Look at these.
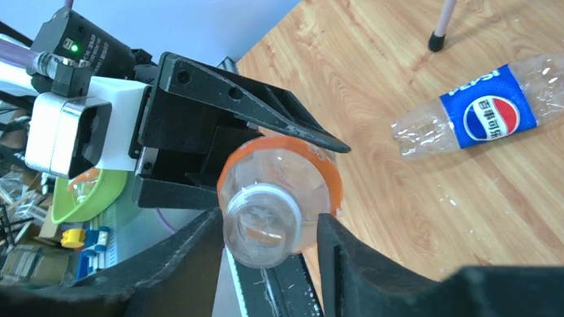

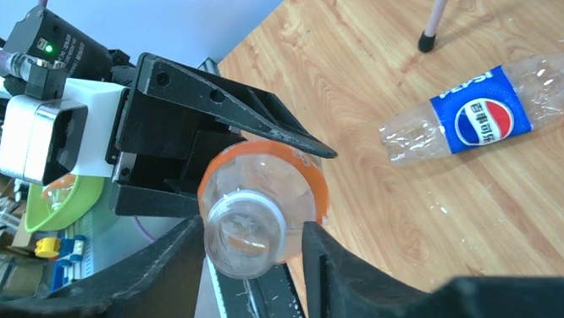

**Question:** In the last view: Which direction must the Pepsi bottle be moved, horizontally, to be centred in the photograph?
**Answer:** left

